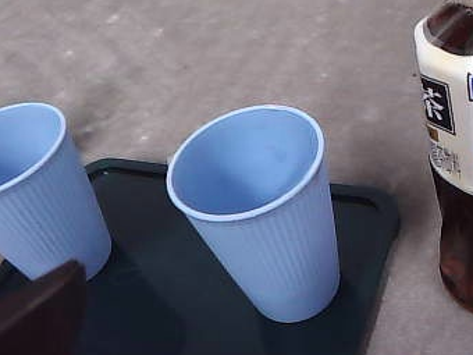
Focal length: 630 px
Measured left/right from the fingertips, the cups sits 6 inches to the left.
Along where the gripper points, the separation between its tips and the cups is 8 inches.
